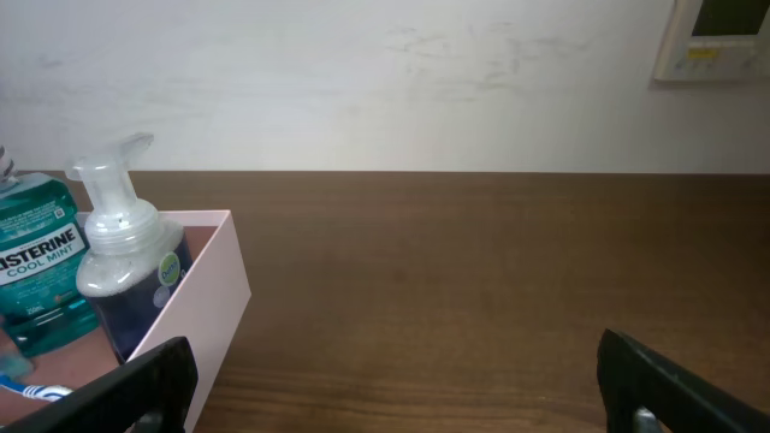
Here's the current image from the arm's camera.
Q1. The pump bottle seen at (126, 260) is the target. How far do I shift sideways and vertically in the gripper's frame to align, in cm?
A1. Left 16.3 cm, down 5.7 cm

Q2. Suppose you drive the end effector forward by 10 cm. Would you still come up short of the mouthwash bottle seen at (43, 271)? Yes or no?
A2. Yes

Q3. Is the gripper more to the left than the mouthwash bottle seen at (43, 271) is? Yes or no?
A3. No

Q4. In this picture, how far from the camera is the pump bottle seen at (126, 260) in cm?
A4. 24.7 cm

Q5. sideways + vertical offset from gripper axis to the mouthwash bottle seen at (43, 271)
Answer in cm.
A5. Left 26.0 cm, down 9.1 cm

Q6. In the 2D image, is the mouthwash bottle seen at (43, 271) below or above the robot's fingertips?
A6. Above

